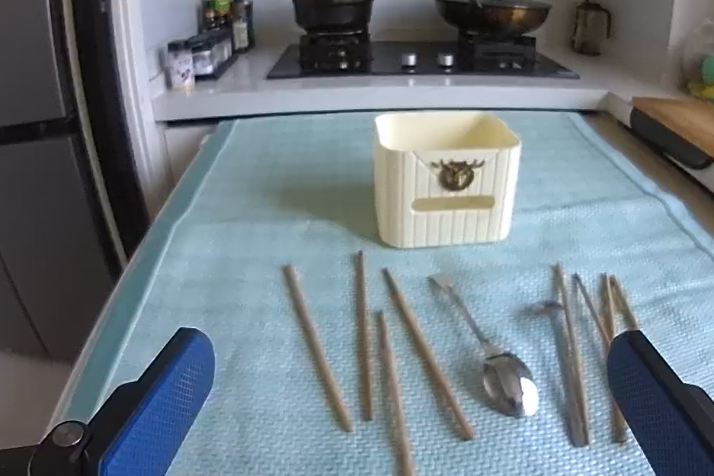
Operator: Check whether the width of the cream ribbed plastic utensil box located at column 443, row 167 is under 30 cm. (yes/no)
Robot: yes
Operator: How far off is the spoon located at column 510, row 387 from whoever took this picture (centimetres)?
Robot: 35.4 cm, roughly.
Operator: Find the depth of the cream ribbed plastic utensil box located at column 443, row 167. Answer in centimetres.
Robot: The camera is 50.5 cm from the cream ribbed plastic utensil box located at column 443, row 167.
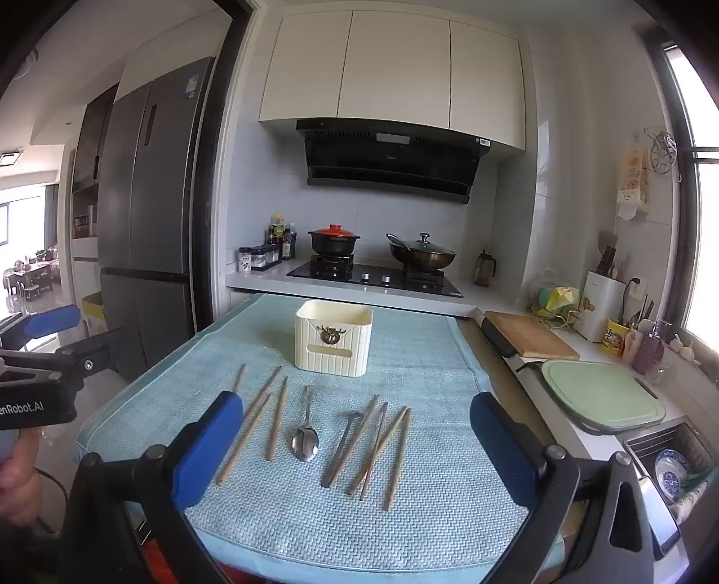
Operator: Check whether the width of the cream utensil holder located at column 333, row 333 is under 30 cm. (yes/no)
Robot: yes
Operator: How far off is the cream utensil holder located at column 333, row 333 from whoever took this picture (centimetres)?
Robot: 55.6 cm, roughly.
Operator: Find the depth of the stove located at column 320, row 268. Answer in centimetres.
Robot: The camera is 124.8 cm from the stove located at column 320, row 268.
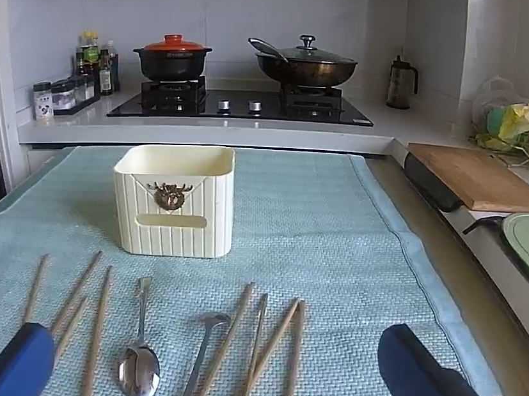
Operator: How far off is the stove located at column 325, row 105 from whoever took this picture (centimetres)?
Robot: 111.8 cm, roughly.
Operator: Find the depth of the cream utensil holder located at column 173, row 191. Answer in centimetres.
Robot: The camera is 50.5 cm from the cream utensil holder located at column 173, row 191.
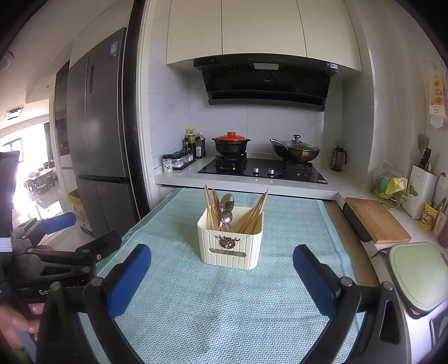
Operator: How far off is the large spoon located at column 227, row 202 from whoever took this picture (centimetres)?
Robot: 47.6 cm, roughly.
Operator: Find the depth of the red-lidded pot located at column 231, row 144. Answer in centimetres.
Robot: The camera is 102.4 cm from the red-lidded pot located at column 231, row 144.
